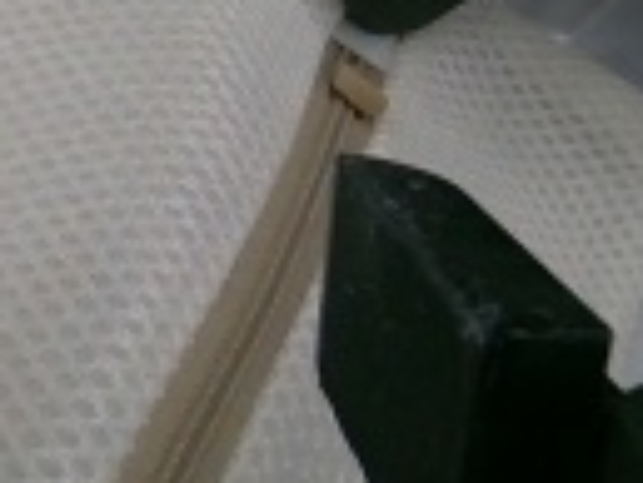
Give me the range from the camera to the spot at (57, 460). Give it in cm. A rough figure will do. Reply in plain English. The camera is 15 cm from the spot at (57, 460).
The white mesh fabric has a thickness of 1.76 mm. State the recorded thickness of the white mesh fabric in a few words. 1.76 mm thick
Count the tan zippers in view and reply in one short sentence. There is one tan zipper.
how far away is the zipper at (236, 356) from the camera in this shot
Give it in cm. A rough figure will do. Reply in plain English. Around 17 cm.
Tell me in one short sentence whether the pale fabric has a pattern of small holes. Yes, the pale fabric has a pattern of small holes.
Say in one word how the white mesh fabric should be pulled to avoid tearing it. Gently
